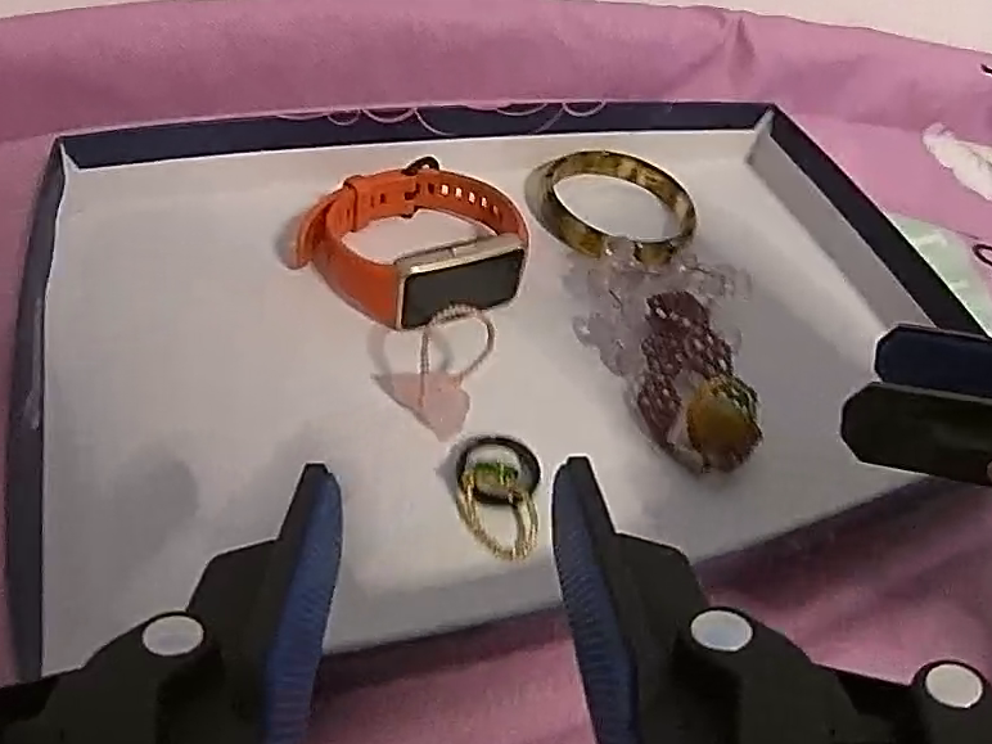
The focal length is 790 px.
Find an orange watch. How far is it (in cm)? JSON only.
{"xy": [404, 293], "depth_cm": 22.6}
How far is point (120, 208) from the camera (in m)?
0.256
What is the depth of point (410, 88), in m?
0.341
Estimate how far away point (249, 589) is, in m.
0.088
